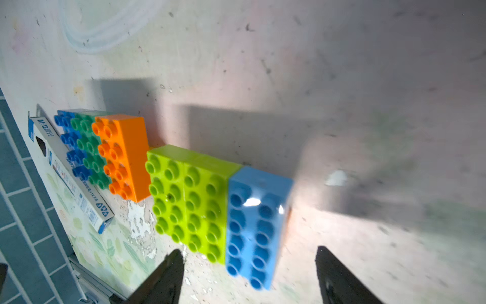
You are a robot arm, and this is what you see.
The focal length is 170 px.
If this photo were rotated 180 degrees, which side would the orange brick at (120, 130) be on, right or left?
right

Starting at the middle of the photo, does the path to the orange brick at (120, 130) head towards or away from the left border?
towards

